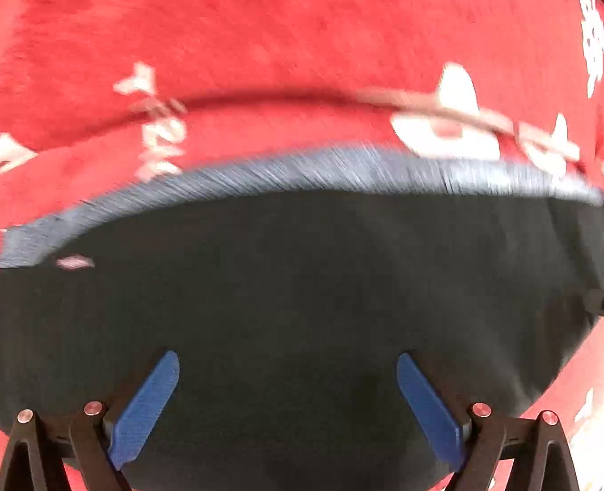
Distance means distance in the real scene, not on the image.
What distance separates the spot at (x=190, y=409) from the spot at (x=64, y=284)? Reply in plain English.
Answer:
About 4.7 in, straight-line.
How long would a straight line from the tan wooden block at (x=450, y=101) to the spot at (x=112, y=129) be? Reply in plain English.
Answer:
This photo doesn't show any tan wooden block.
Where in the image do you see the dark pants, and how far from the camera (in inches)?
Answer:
(x=285, y=289), 5.4 in
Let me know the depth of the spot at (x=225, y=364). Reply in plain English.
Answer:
4.8 in, roughly.
